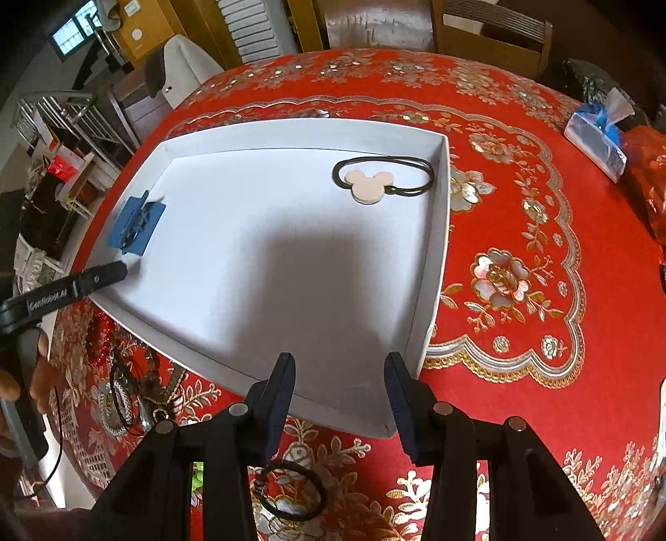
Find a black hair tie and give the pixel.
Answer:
[291, 491]

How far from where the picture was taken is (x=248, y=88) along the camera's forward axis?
1.006ft

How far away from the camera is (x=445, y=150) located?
15.1cm

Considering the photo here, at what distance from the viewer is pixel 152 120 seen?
23.72 inches

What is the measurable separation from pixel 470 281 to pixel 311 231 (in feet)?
0.378

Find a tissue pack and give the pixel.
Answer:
(597,137)

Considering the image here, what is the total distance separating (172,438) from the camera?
2.27 inches

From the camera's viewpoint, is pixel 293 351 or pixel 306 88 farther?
pixel 306 88

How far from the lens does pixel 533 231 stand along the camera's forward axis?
0.511ft

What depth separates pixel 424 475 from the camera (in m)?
0.118

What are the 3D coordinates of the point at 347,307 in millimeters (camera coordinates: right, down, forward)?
(7, 7, 157)

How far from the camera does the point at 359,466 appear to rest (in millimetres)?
127

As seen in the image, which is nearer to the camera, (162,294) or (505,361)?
(505,361)

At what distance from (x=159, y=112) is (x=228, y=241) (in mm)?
916

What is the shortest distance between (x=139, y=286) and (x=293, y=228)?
16.3cm

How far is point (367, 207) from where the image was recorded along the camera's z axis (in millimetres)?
179

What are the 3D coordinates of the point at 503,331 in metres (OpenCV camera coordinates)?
(0.107, 0.023, 0.138)

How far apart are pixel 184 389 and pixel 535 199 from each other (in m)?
0.326

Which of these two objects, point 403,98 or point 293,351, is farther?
point 403,98
